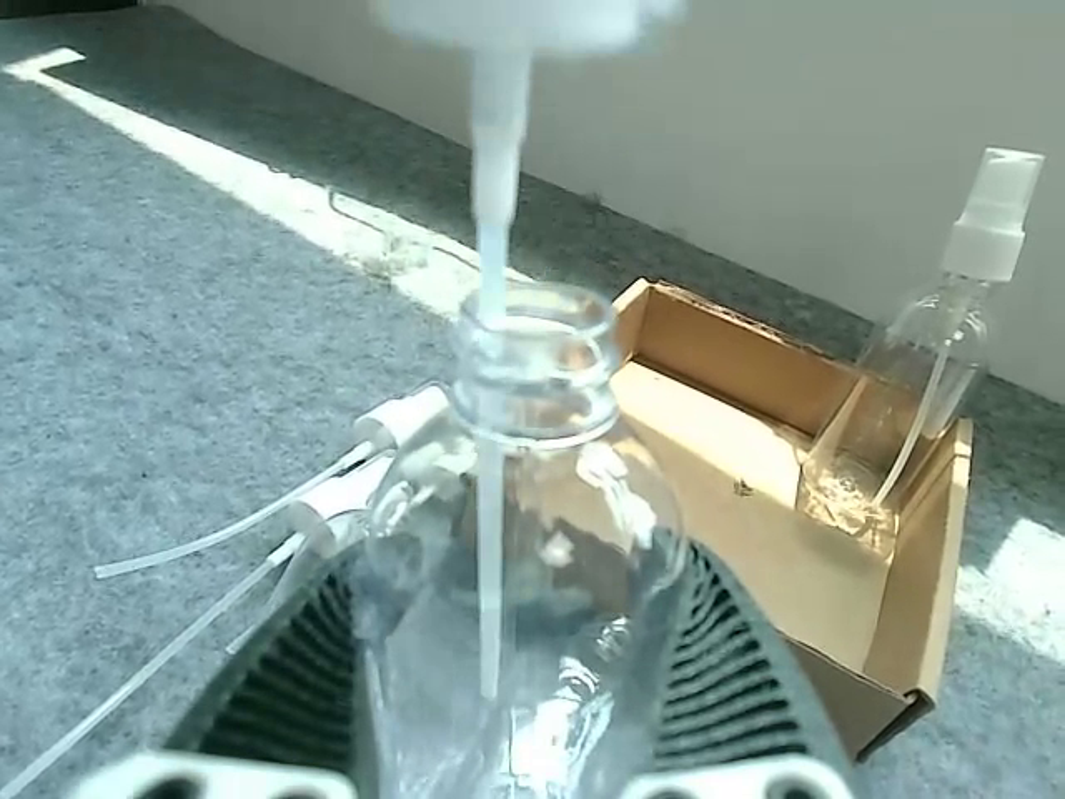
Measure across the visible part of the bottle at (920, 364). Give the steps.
Real size ≈ 15.1 cm
Edges: (837, 526), (1029, 153)
Apparent size = √((1029 - 837)² + (526 - 153)²) = 420 px
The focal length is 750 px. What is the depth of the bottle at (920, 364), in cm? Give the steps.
Depth = focal length × real size / apparent size = 750 × 15.1 / 420 = 27.0 cm
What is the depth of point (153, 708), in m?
0.204
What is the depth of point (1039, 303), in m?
0.395
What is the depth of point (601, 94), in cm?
47.1
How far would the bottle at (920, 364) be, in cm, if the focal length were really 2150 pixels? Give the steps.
Depth = focal length × real size / apparent size = 2150 × 15.1 / 420 = 77.3 cm
